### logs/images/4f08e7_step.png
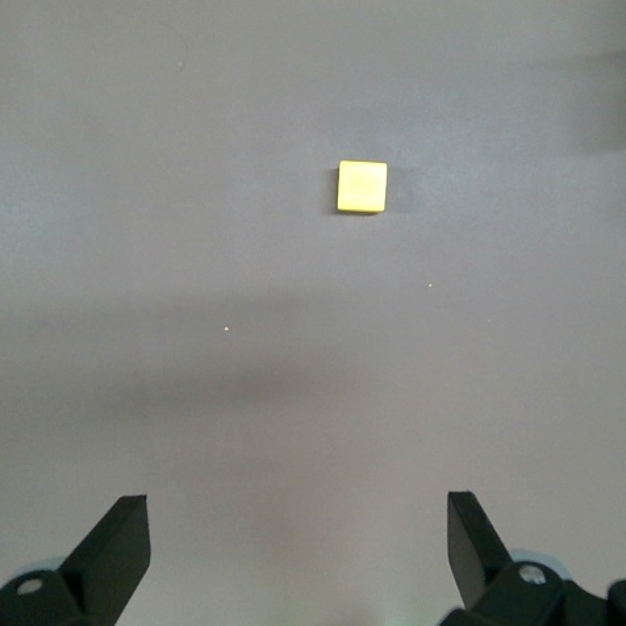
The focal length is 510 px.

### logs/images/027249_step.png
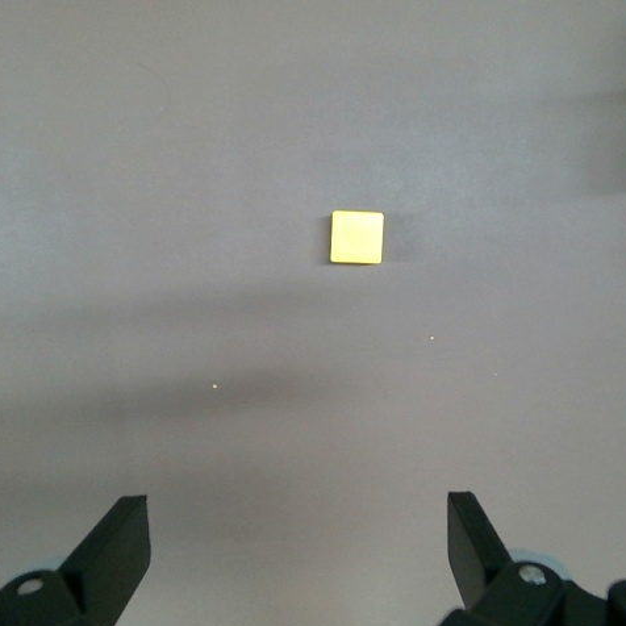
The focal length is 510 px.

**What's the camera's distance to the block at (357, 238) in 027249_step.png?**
19.7in.

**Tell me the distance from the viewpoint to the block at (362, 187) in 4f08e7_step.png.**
21.2in.

